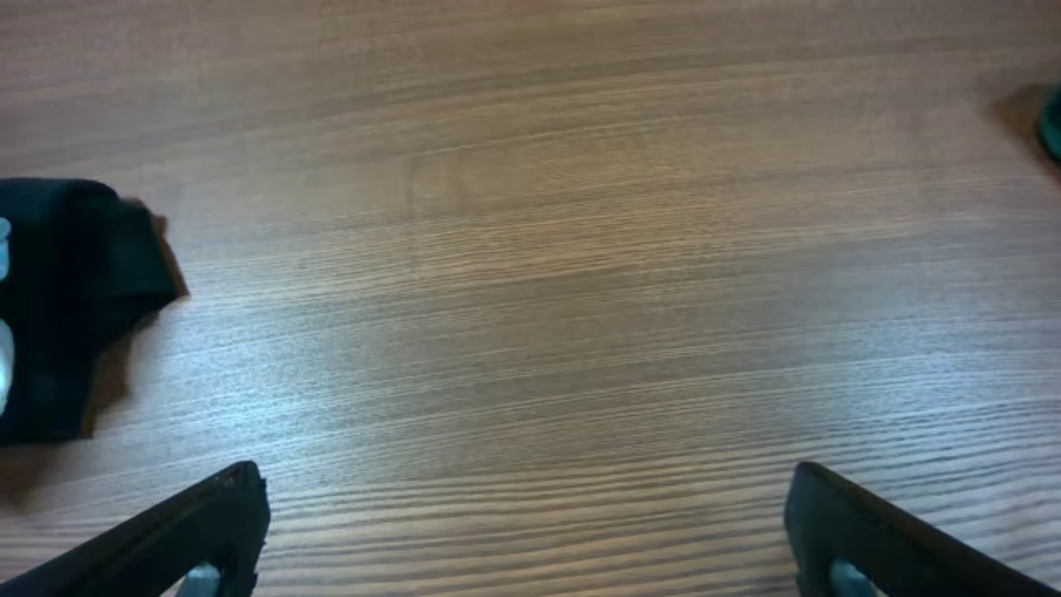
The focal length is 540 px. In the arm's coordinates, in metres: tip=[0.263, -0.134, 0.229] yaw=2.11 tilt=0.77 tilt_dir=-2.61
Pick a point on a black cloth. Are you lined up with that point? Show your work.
Black cloth: at (90, 281)
Going straight down, the gripper lands at: (525, 479)
Gap right in the image ≈ -0.268 m
Gap up in the image ≈ 0.110 m
Image right, in the arm's axes = (cos(yaw), sin(yaw)) = (cos(2.11), sin(2.11)) = (-0.513, 0.858)
Image up, in the arm's axes = (-sin(yaw), cos(yaw)) = (-0.858, -0.513)
Move = gap right * image right + gap up * image up = -0.268 * (-0.513, 0.858) + 0.110 * (-0.858, -0.513) = (0.043, -0.286) m
Goal = tip + move = (0.263, -0.134) + (0.043, -0.286) = (0.306, -0.420) m
Length of the move = sqrt(0.043^2 + (-0.286)^2) = 0.289 m
Lined up (within 0.02 m)? 0.289 >= 0.02, so no
